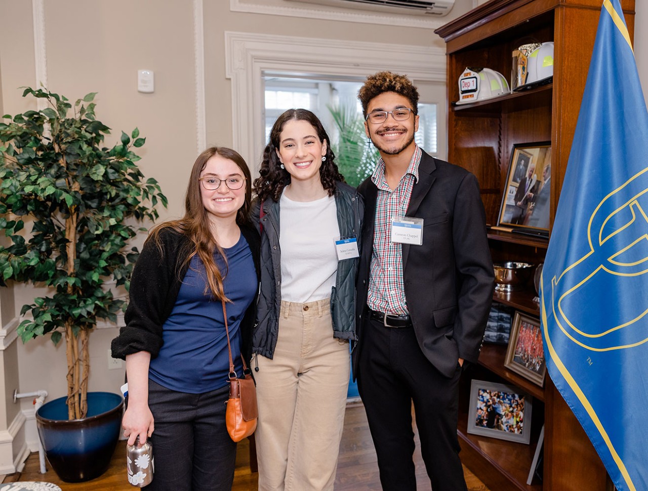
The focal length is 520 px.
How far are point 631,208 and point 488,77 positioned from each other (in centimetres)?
110

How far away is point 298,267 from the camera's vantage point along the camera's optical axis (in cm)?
183

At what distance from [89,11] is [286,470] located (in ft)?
8.54

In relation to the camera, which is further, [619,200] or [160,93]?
[160,93]

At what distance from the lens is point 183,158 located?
10.1 ft

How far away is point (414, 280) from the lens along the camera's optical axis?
181 cm

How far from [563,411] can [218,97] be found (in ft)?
8.09

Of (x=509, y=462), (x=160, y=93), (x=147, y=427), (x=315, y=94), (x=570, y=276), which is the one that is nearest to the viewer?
(x=147, y=427)

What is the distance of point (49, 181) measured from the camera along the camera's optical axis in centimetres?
238

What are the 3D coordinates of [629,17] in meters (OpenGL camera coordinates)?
(1.20, 0.89, -2.02)

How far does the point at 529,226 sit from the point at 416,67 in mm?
1534

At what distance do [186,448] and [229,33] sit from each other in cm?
243

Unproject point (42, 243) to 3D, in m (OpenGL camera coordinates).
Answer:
(-1.38, 0.01, -2.52)

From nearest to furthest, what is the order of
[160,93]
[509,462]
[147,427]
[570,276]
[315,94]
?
1. [147,427]
2. [570,276]
3. [509,462]
4. [160,93]
5. [315,94]

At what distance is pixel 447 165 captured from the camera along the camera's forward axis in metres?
1.91

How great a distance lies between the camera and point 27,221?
2855 millimetres

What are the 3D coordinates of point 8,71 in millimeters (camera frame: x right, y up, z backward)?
(-1683, 930, -2752)

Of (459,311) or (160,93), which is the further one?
(160,93)

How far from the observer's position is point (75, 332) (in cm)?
273

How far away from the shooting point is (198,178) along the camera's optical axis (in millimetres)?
1624

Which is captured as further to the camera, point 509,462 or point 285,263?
point 509,462

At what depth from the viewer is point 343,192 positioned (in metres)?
1.95

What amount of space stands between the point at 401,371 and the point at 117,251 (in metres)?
1.61
